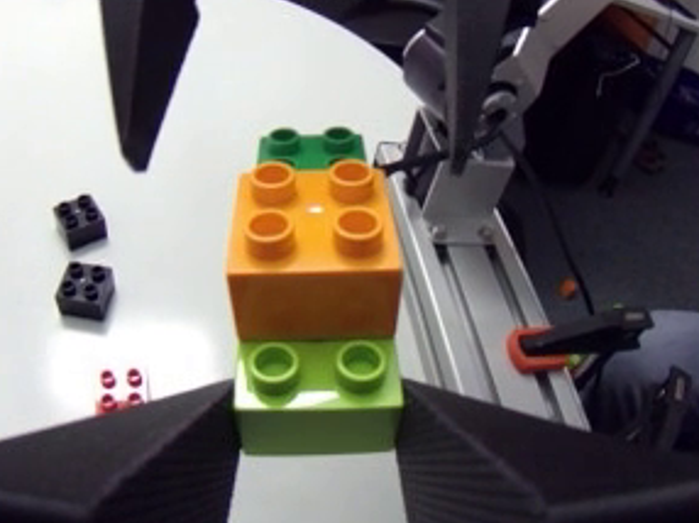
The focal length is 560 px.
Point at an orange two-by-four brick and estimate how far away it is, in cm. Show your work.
Pixel: (316, 274)
Edge pixels: (228, 250), (399, 250)
Apparent size = 399 - 228 = 171 px
Physical size: about 3.3 cm
Depth = focal length * physical size / apparent size = 560 * 3.3 / 171 = 10.8 cm
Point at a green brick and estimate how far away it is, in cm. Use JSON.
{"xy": [321, 397], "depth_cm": 10.5}
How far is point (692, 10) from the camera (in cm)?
219.1
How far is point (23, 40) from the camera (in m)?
0.588
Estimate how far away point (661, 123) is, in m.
2.148
